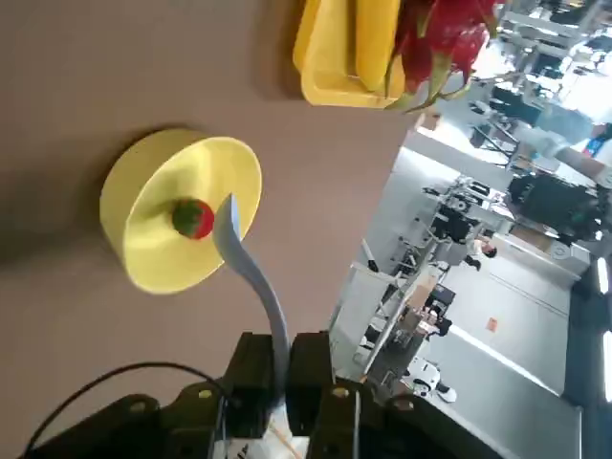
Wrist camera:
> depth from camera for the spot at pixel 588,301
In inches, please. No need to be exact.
234 in
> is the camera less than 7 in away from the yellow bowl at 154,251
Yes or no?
no
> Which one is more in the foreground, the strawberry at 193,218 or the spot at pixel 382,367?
the strawberry at 193,218
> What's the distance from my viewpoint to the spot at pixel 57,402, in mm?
294 mm
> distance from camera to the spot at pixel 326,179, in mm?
496 mm
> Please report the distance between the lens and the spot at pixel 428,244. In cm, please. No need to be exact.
545 cm
